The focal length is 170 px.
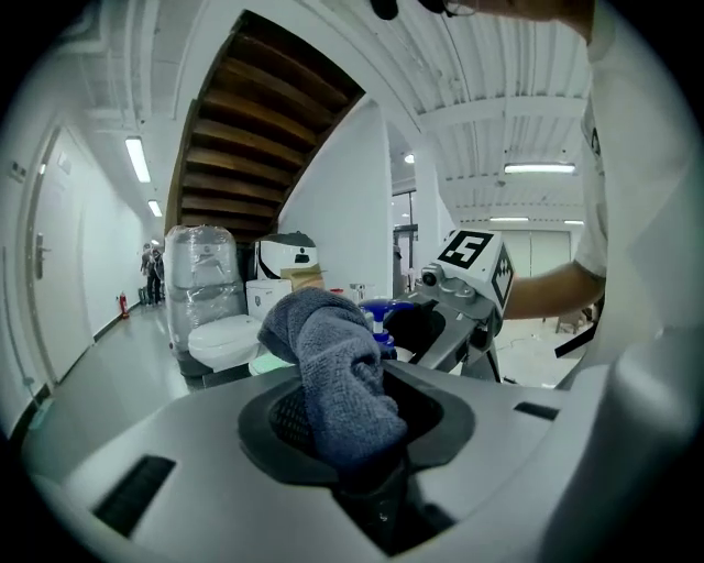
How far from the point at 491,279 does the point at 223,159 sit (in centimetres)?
196.9

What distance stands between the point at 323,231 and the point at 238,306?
1.032 meters

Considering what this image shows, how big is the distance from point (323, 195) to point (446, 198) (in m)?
3.281

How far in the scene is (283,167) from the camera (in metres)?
1.556

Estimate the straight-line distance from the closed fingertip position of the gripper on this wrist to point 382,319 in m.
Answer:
0.036

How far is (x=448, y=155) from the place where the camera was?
2011 millimetres

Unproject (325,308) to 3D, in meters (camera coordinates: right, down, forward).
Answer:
(-0.017, 0.019, 0.107)

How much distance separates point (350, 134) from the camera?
1.336 meters

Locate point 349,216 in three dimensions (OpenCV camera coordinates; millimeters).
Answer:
(-22, -573, 1428)

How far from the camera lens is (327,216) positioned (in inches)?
62.14

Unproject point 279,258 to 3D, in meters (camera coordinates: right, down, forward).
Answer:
(-0.587, -0.173, 1.291)

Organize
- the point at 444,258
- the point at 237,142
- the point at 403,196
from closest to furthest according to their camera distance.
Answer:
1. the point at 444,258
2. the point at 237,142
3. the point at 403,196

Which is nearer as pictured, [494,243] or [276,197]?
[494,243]

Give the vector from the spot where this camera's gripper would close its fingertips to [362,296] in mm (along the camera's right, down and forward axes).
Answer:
(31, 6, 491)

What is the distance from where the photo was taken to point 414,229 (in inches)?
234.72

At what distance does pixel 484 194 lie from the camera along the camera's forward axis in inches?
110.15

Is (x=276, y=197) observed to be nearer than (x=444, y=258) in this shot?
No

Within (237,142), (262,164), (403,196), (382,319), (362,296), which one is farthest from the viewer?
(403,196)

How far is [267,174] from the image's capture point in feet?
4.837

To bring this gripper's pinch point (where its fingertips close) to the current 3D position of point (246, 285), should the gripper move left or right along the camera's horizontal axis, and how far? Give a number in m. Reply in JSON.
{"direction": "left", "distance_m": 0.757}

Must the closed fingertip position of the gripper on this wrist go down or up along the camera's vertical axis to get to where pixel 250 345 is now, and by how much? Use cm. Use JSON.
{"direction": "down", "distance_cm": 32.0}

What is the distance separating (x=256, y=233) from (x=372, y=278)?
6.001ft

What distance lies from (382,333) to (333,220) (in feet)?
5.053

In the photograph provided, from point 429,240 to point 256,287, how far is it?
5.853 feet

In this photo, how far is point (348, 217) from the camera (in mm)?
1438

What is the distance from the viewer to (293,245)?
4.441 ft
